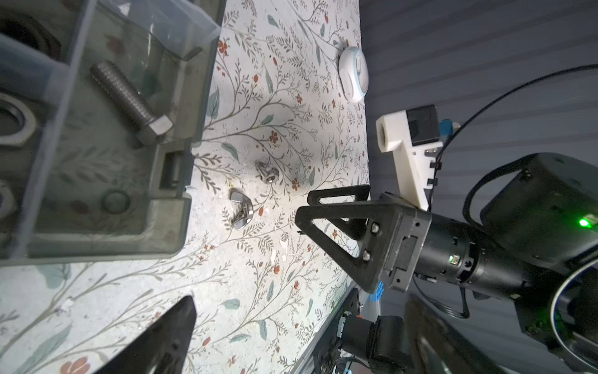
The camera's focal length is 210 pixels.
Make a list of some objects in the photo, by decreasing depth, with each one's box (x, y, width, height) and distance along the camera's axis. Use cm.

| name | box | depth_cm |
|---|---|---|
| white oval plastic device | [339, 47, 30, 56] | 44.0 |
| silver hex bolt | [90, 60, 83, 86] | 14.0 |

